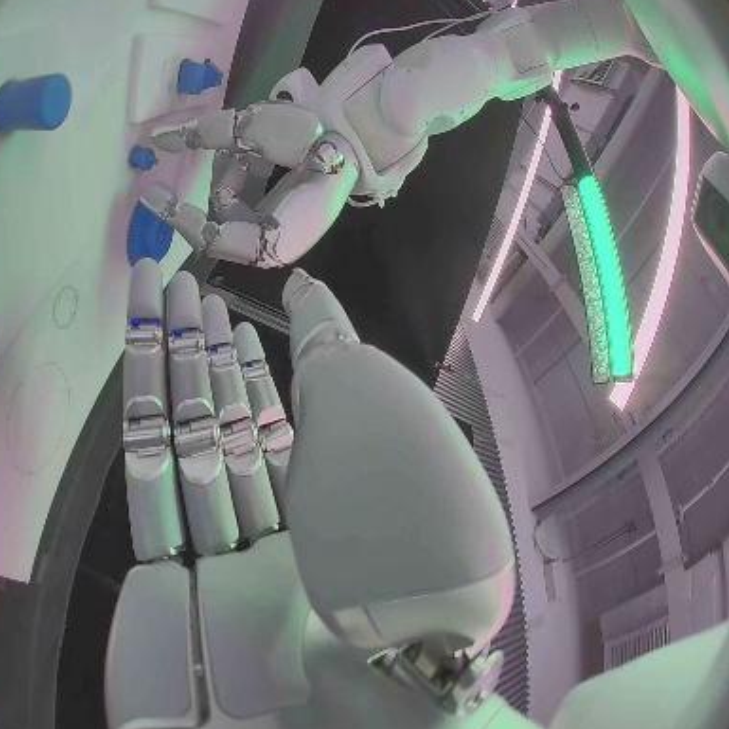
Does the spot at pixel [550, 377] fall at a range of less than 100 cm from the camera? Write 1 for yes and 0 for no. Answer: 0
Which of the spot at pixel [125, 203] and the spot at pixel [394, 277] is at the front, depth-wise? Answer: the spot at pixel [125, 203]
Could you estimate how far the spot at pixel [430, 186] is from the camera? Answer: 82.0 cm
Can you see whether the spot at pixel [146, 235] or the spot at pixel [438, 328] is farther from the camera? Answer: the spot at pixel [438, 328]
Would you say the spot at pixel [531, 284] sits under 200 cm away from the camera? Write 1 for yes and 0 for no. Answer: 0
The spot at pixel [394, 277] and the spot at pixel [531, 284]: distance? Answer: 228.9 cm
